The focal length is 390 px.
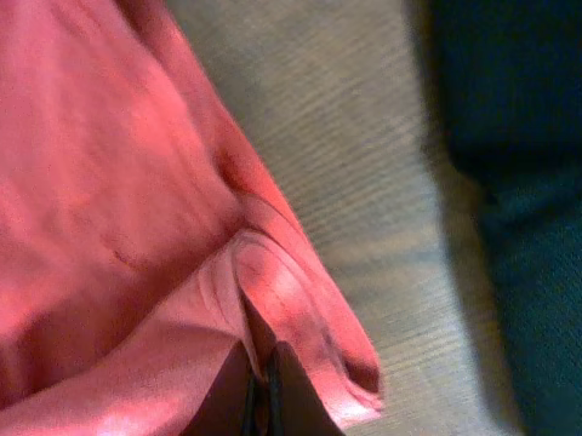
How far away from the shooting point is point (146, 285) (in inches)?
6.00

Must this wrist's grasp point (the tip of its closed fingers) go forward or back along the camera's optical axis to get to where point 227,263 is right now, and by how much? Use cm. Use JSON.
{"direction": "forward", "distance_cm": 4.2}

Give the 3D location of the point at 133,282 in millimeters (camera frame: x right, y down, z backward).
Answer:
(-63, 26, -154)

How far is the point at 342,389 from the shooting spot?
140 millimetres

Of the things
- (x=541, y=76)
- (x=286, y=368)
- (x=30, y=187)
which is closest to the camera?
(x=286, y=368)

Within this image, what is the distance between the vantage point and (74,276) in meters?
0.160

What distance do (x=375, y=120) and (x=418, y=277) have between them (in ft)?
0.176

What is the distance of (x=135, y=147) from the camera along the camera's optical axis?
0.142 m

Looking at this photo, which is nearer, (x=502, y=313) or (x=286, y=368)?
(x=286, y=368)

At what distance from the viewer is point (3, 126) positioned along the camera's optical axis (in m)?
0.150

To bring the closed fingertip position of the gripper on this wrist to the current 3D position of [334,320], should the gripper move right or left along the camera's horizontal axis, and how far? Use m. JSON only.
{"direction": "right", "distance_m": 0.022}

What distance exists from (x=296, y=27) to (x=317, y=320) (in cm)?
9.8

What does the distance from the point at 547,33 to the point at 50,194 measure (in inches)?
6.81

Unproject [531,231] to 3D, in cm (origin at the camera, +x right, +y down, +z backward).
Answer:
(6.1, 0.4, -10.5)

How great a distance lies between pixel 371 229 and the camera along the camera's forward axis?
0.439ft

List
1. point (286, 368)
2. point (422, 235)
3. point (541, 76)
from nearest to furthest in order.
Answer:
1. point (286, 368)
2. point (541, 76)
3. point (422, 235)

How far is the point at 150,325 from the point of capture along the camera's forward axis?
15.3 centimetres

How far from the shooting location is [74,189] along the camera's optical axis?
15.0 centimetres

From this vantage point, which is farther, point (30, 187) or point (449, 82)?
point (30, 187)

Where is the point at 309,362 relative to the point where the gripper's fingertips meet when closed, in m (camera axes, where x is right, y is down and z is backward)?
(0.014, 0.016, -0.044)

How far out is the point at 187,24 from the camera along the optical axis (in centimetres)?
13.2

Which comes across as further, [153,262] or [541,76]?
[153,262]

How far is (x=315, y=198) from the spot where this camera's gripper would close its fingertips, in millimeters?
60

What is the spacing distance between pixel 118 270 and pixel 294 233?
75 millimetres

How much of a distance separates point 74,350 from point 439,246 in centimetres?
15.6

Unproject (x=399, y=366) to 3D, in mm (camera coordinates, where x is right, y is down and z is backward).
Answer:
(38, 52, -141)

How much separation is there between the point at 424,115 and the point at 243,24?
6.6 centimetres
